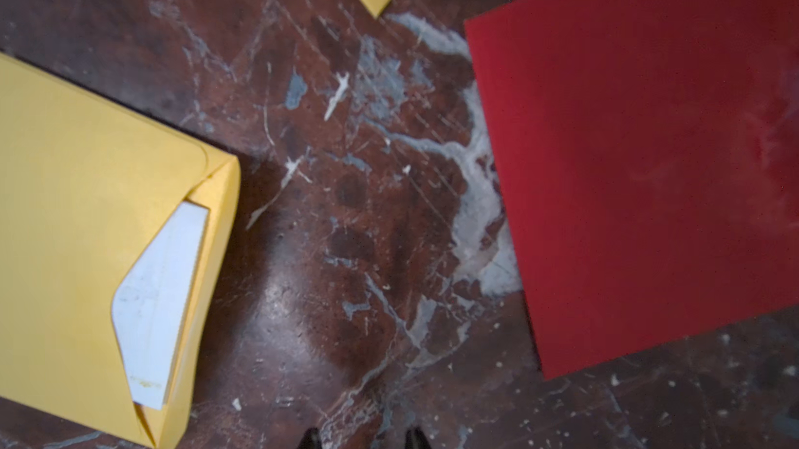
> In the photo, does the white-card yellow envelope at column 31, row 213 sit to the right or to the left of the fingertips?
left
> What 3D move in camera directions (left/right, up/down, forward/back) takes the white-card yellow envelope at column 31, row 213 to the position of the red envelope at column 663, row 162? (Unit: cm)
right 18.6cm, up 1.3cm, back 0.6cm
